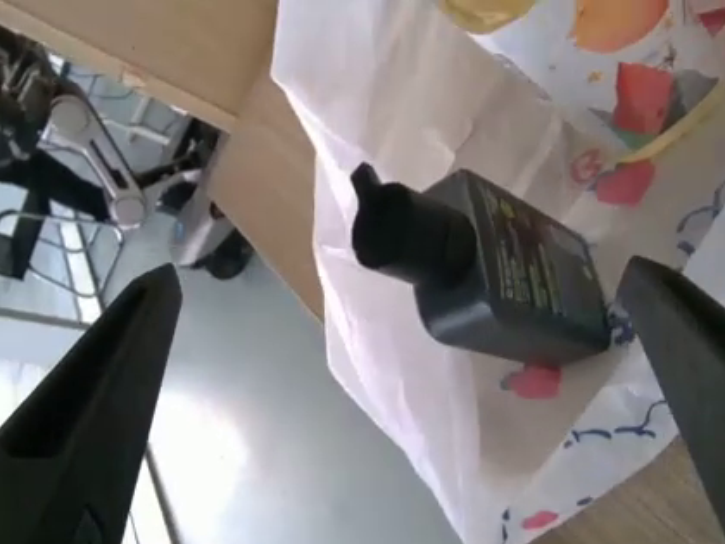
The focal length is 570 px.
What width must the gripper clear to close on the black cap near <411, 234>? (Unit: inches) approximately 1.1 inches
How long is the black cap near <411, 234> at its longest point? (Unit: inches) approximately 1.7 inches
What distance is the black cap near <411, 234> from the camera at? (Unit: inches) approximately 7.1 inches
